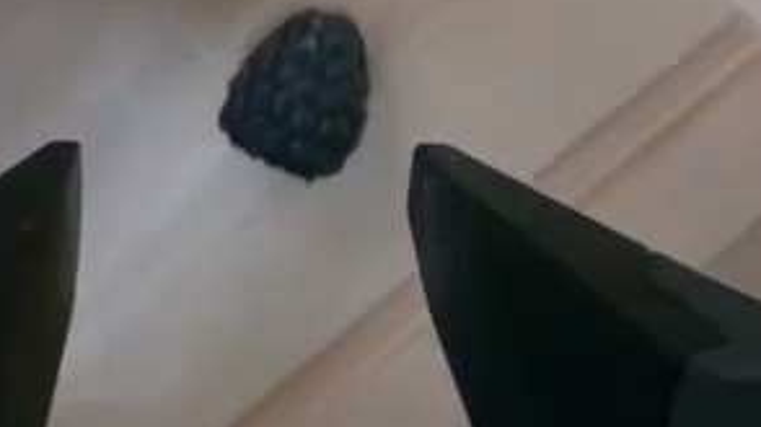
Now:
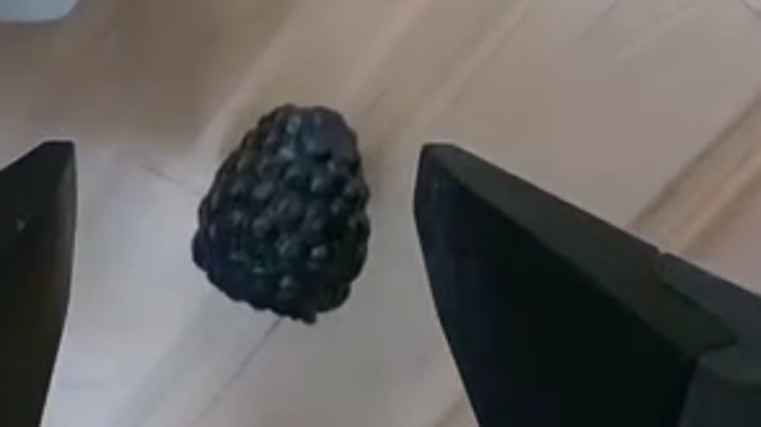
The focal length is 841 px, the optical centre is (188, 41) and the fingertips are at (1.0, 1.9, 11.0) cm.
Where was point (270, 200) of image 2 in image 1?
[291, 81]
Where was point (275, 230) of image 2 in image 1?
[292, 104]
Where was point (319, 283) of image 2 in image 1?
[325, 149]
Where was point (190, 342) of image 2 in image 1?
[209, 189]
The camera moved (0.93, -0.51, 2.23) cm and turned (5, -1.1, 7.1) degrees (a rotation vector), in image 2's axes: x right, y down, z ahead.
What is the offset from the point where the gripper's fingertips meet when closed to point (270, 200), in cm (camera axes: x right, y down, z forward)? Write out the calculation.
In image 1: (291, 81)
Lens distortion: small
Corrected for the turn = (291, 81) rotated by (-5, 1.1, -7.1) degrees = (317, 141)
Shift in y = 141 - 200 = -59 px
Pixels from centre = 141 - 41 = 100 px
Depth = (focal length * move down - pixels from centre * move ahead) / shift = (841 * (-0.51) - 100 * 2.23) / (-59) = (-428.91 - 223) / (-59) = -651.91 / (-59) = 11.0 cm
Right of the camera = (x - centre x) * depth / focal length = (270 - 188) * 11.0 / 841 = 1.1 cm
Down from the camera = (y - centre y) * depth / focal length = (200 - 41) * 11.0 / 841 = 2.1 cm
Offset = (right, down, depth) - fingertips = (1.1, 2.1, 11.0) - (1.0, 1.9, 11.0) = (0.1, 0.2, 0.0) cm
Between the fingers? yes
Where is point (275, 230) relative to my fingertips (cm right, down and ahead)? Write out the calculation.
In image 1: (292, 104)
Lens distortion: small
Corrected for the turn = (292, 104) rotated by (-5, 1.1, -7.1) degrees = (321, 164)
Shift in y = 164 - 230 = -66 px
Pixels from centre = 164 - 41 = 123 px
Depth = (focal length * move down - pixels from centre * move ahead) / shift = (841 * (-0.51) - 123 * 2.23) / (-66) = (-428.91 - 274.29) / (-66) = -703.2 / (-66) = 10.7 cm
Right of the camera = (x - centre x) * depth / focal length = (275 - 188) * 10.7 / 841 = 1.1 cm
Down from the camera = (y - centre y) * depth / focal length = (230 - 41) * 10.7 / 841 = 2.4 cm
Offset = (right, down, depth) - fingertips = (1.1, 2.4, 10.7) - (1.0, 1.9, 11.0) = (0.1, 0.5, -0.3) cm
Between the fingers? yes
